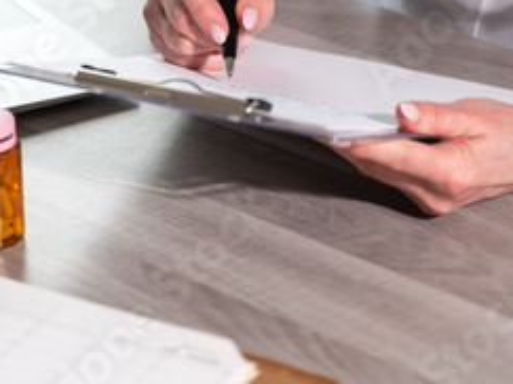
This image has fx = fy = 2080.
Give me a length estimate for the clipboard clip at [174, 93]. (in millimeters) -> I'd say 112 mm.
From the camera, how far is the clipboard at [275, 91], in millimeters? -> I'd estimate 1229 mm.
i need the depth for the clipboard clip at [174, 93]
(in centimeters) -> Its depth is about 118.8 cm.
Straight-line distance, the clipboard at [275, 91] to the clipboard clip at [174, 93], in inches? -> It comes to 2.9 in.
